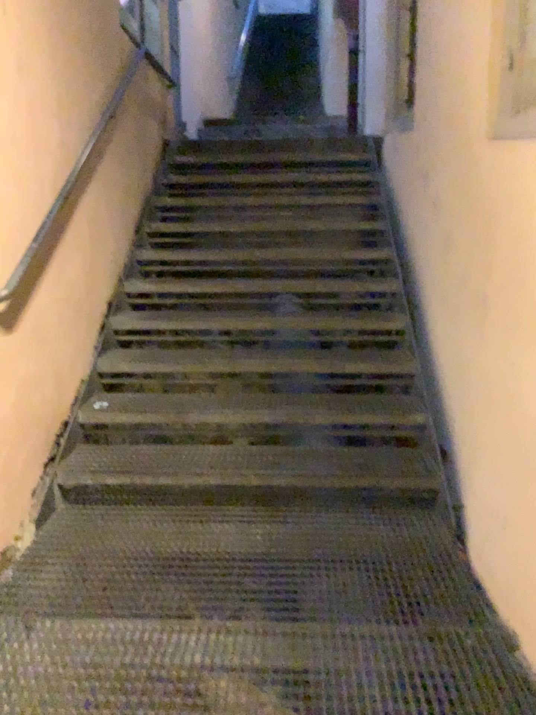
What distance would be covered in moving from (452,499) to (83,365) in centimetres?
184

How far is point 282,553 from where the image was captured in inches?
84.7

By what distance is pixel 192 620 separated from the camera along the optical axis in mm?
1808

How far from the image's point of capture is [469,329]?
2.50 m

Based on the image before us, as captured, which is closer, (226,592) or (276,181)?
(226,592)

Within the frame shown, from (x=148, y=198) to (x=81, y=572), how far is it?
295 centimetres

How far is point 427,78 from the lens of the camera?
331cm

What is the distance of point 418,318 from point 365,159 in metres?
1.92

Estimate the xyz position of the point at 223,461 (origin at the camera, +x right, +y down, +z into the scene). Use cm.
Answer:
(-19, 49, 260)

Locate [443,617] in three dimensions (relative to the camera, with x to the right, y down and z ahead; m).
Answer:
(0.55, 0.82, 1.81)

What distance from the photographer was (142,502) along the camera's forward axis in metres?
2.56

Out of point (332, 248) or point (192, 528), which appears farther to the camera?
point (332, 248)

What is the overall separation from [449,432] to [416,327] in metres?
0.90

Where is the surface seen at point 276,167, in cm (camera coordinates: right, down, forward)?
(8, -144, 464)

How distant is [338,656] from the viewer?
65.3 inches

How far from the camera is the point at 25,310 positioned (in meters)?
2.32

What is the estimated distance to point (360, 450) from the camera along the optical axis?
2.66 meters

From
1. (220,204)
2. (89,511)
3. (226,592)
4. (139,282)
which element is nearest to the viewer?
(226,592)

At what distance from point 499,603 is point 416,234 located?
7.29ft

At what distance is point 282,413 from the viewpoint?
8.96ft

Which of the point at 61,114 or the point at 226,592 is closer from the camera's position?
the point at 226,592

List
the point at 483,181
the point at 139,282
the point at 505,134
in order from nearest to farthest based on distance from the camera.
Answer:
1. the point at 505,134
2. the point at 483,181
3. the point at 139,282

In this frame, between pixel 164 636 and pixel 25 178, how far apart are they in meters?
1.78
